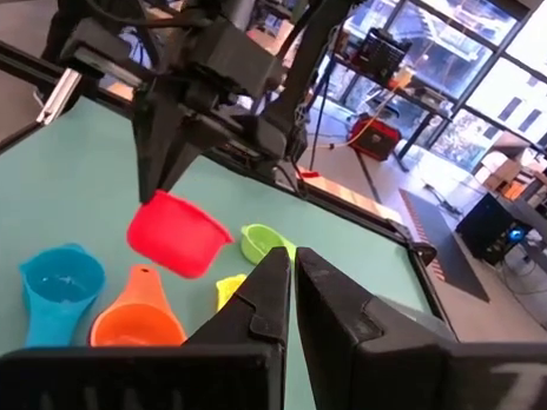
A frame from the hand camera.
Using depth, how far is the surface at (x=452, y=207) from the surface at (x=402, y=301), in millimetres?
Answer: about 3949 mm
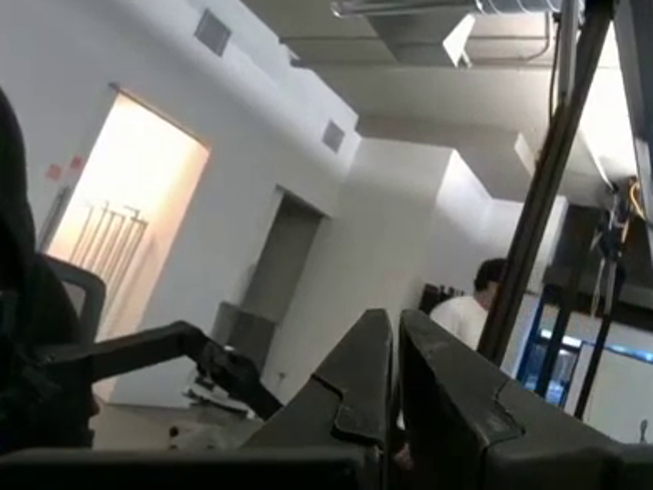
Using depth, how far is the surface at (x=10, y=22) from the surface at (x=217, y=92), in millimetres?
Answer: about 1303 mm
